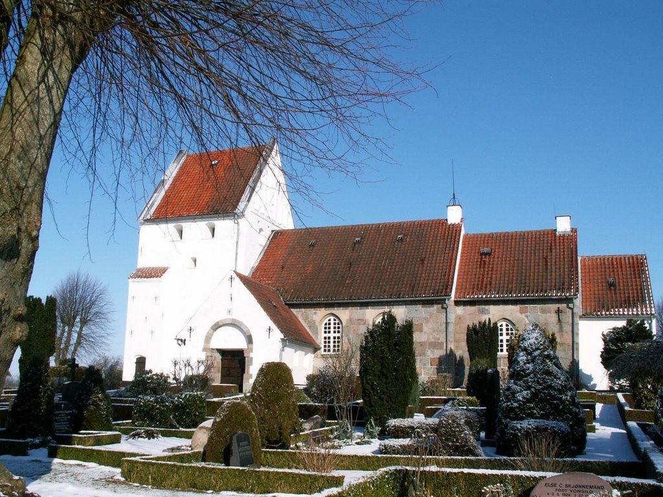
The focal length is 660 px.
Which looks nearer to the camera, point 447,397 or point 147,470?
point 147,470

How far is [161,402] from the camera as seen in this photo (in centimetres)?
1623

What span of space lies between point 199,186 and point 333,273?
7.76 meters

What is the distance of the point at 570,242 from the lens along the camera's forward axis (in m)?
26.5

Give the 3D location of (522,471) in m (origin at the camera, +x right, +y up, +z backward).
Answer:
(2.43, -2.84, -8.41)

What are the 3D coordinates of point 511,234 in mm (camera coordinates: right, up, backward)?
(7689, 596, -28312)

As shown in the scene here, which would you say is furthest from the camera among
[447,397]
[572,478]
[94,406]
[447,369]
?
[447,369]

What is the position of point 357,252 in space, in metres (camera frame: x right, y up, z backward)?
(1.12, -0.16, -28.92)

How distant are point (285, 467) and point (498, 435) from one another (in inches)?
155

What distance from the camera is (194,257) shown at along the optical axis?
29078 millimetres

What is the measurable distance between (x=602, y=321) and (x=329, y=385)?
11807mm

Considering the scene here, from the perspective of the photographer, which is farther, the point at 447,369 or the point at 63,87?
the point at 447,369

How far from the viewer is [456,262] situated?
2656cm

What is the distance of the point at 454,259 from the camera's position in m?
26.5

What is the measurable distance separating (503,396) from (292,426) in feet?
13.3

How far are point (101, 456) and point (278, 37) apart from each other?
8488 mm

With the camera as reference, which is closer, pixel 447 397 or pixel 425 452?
pixel 425 452

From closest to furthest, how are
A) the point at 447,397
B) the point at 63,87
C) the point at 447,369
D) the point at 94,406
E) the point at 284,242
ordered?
the point at 63,87, the point at 94,406, the point at 447,397, the point at 447,369, the point at 284,242

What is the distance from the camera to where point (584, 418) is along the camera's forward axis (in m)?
11.9

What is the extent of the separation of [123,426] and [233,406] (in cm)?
719

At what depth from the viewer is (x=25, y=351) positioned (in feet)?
99.0

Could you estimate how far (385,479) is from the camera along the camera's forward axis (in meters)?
8.38

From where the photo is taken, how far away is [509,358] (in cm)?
2106
